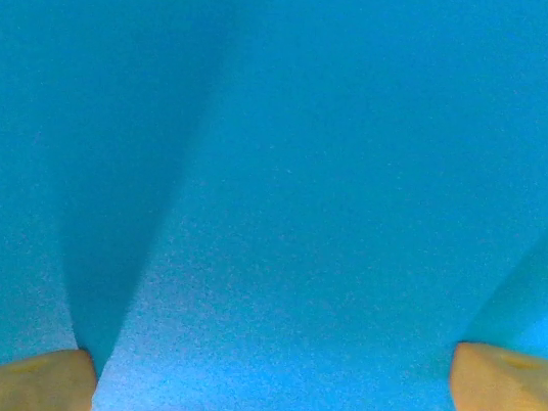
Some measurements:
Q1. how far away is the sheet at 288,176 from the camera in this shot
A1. 74 mm

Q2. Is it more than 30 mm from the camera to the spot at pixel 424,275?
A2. yes

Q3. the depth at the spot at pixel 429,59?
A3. 67 mm

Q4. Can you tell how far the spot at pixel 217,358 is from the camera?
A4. 89 mm

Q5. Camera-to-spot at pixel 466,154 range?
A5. 74 mm

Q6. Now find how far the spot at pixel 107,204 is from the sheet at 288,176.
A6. 34 mm

